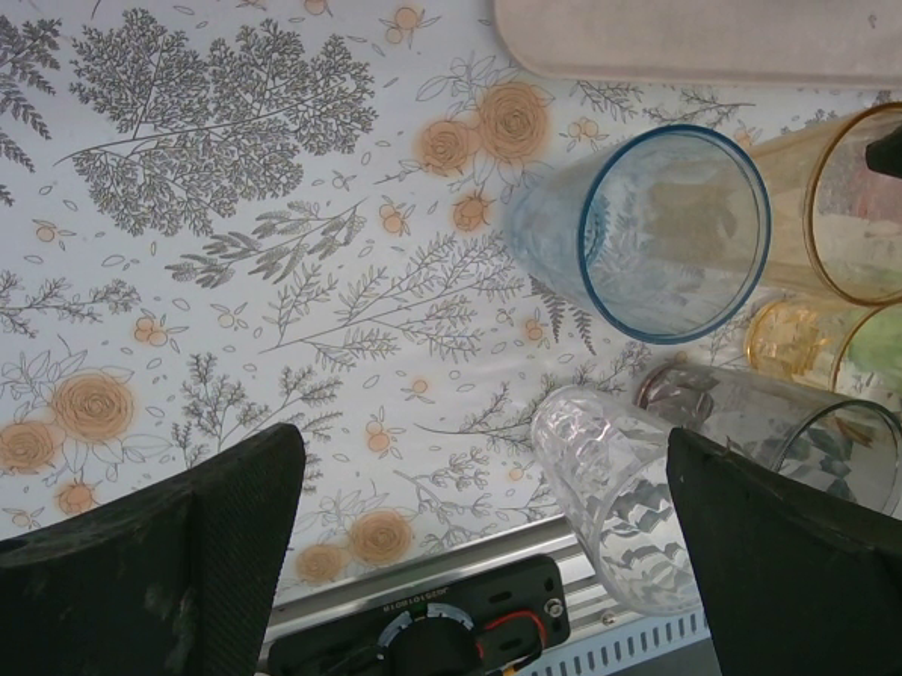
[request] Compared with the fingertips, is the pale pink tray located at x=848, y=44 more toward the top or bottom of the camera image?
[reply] The pale pink tray located at x=848, y=44 is nearer the top of the camera image than the fingertips.
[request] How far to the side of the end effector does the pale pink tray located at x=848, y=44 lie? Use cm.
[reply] 23.0 cm right, more or less.
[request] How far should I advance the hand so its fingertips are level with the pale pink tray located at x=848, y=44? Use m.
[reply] 0.315 m along the approach axis.
